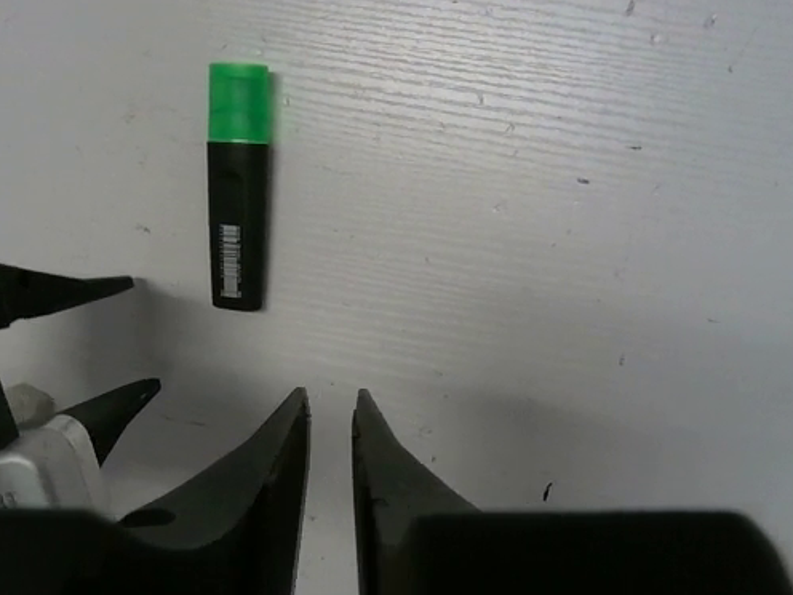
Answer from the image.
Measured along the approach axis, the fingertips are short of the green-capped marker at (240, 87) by 16.1 cm.
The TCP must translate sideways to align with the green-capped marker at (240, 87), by 4.3 cm to the left.
